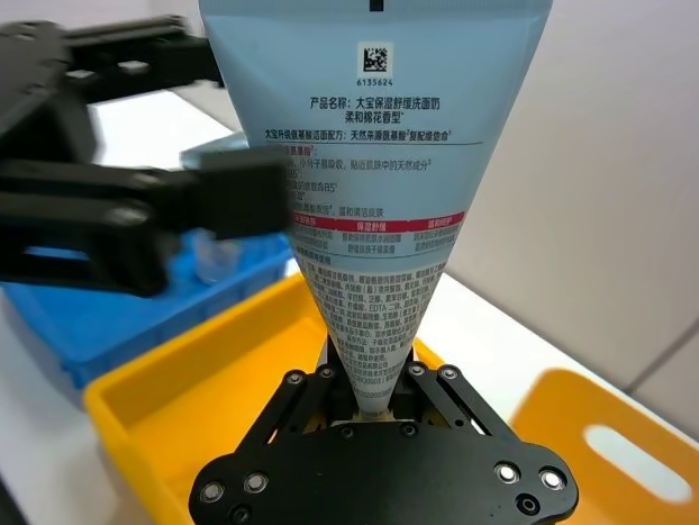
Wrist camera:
From the camera's viewpoint, the farther of the surface at (x=473, y=231) and the whitish-blue soft tube at pixel (x=378, y=163) is the surface at (x=473, y=231).
From where the picture was taken, the surface at (x=66, y=473) is about 33.4 centimetres away.
In this image, the surface at (x=146, y=407) is behind the surface at (x=382, y=488) by roughly 26.0 centimetres.
Seen from the camera, the surface at (x=469, y=89) lies at a depth of 9.2 centimetres.
The camera is separated from the surface at (x=283, y=503) by 10.0 centimetres.
The distance between the lens and the surface at (x=488, y=110) is 9.6 centimetres.
